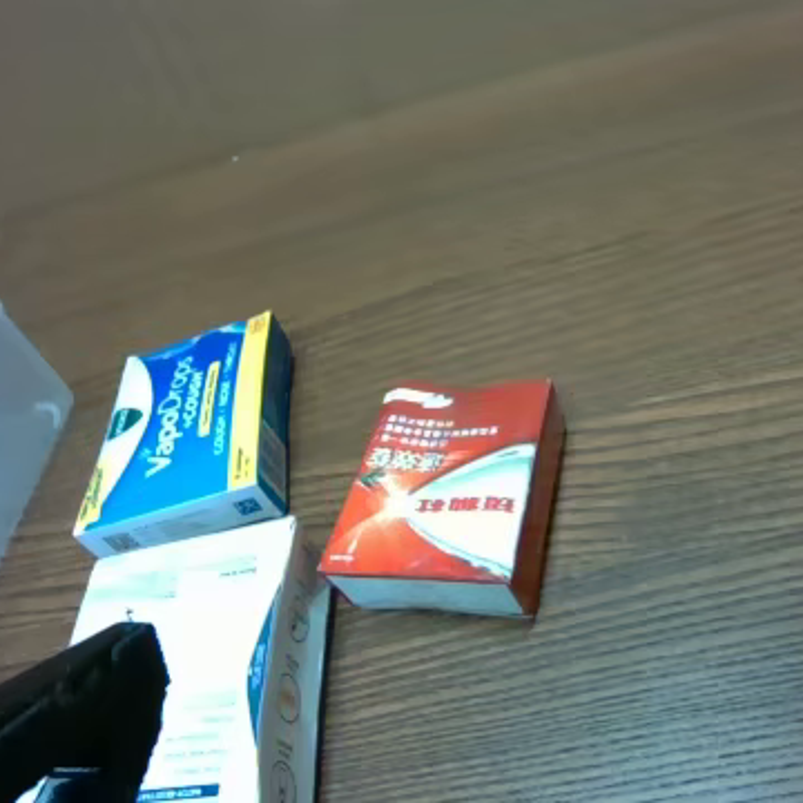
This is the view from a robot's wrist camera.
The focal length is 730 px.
Operator: Should a planner that only sees the left half of the picture be able to grasp the blue box at 190,429?
Robot: yes
Operator: If this photo were rotated a quarter turn anticlockwise, which part would the blue box at 190,429 end up in, top or bottom?
Robot: bottom
